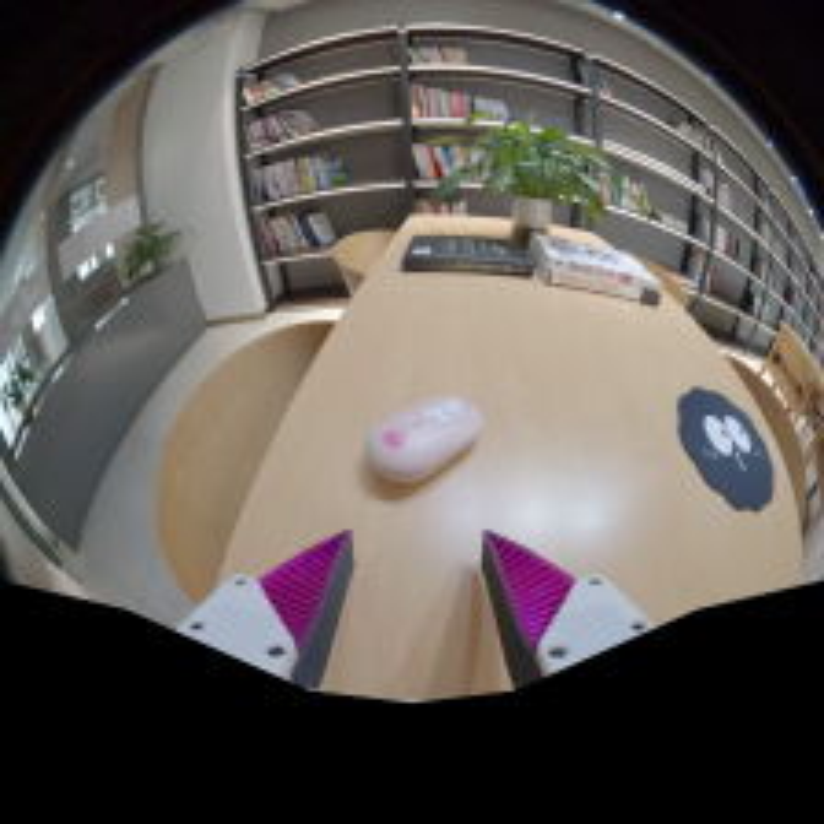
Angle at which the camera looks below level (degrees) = 45
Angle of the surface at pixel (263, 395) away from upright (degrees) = 27
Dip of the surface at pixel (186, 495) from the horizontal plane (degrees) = 65
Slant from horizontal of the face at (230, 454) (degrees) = 57
